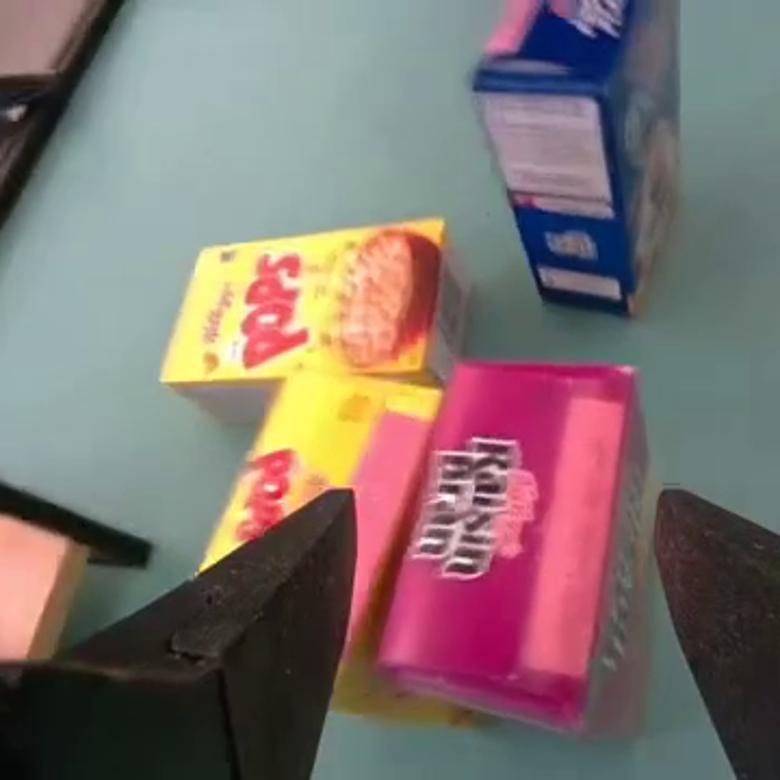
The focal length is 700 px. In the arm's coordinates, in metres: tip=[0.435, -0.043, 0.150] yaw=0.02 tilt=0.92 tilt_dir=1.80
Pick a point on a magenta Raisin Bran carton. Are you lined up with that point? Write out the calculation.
Magenta Raisin Bran carton: pixel (521, 536)
Where the gripper would land if it went straight down: (539, 572)
Error right in the picture ≈ -0.003 m
Error up in the picture ≈ 0.008 m
Picture right, in the arm's axes = (cos(yaw), sin(yaw)) = (cos(0.02), sin(0.02)) = (1.000, 0.020)
Picture up, in the arm's axes = (-sin(yaw), cos(yaw)) = (-0.020, 1.000)
Move = error right · picture right + error up · picture up = -0.003 · (1.000, 0.020) + 0.008 · (-0.020, 1.000) = (-0.003, 0.008) m
Goal = tip + move = (0.435, -0.043) + (-0.003, 0.008) = (0.432, -0.035) m
Distance to move = √((-0.003)² + 0.008²) = 0.009 m
Lined up (within 0.02 m)? 0.009 < 0.02, so yes
